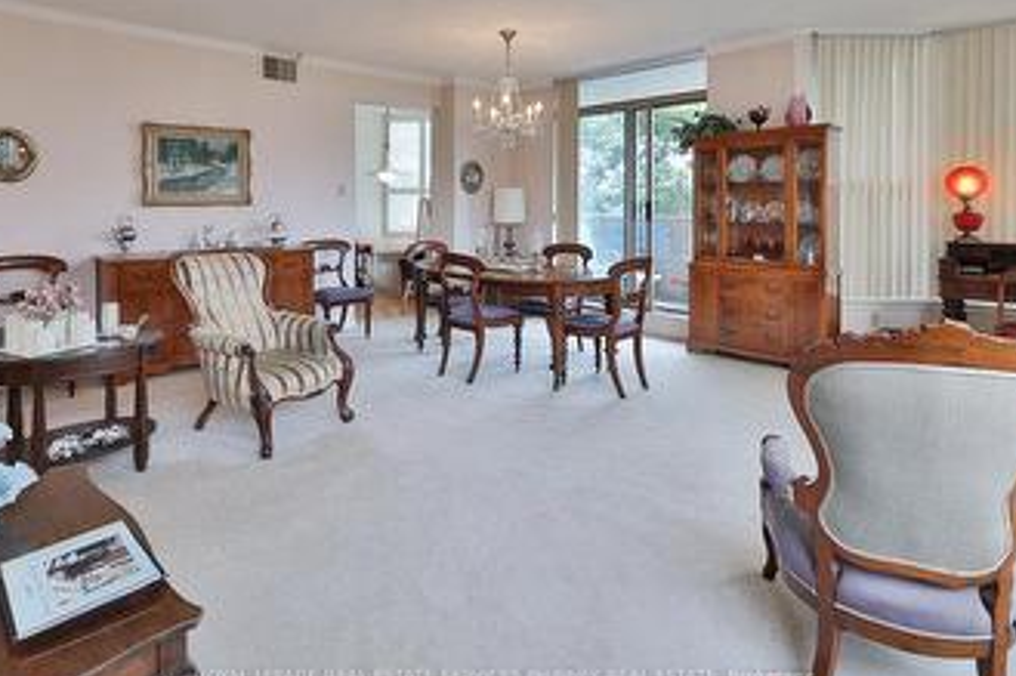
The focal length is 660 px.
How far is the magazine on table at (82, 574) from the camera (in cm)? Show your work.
Endpoints: (4, 612), (154, 554)
True size: about 35.6 cm
Size in the image = sqrt((154 - 4)^2 + (612 - 554)^2) = 161 px
Distance = focal length * true size / size in the image = 660 * 35.6 / 161 = 145.9 cm
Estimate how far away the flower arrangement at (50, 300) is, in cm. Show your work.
Endpoints: (19, 312), (78, 290)
True size: about 29.7 cm
Size in the image = sqrt((78 - 19)^2 + (312 - 290)^2) = 63 px
Distance = focal length * true size / size in the image = 660 * 29.7 / 63 = 311.1 cm
